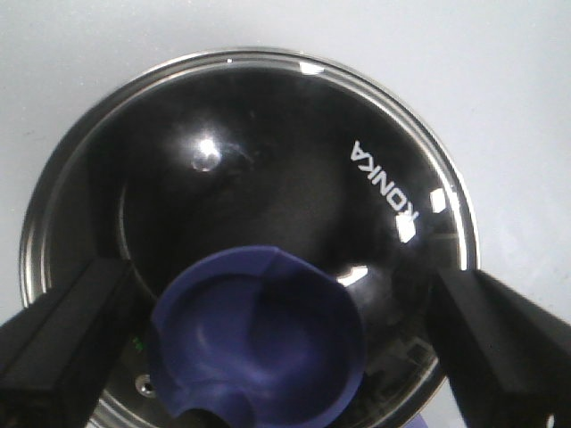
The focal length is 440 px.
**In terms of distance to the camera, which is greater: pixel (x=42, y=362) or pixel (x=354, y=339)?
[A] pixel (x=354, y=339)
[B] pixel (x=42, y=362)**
A

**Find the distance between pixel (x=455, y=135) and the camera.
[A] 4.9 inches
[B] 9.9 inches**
B

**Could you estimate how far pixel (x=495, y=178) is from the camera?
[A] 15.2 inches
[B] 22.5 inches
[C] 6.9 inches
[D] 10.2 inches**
D

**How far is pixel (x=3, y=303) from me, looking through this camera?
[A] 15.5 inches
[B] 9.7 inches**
B

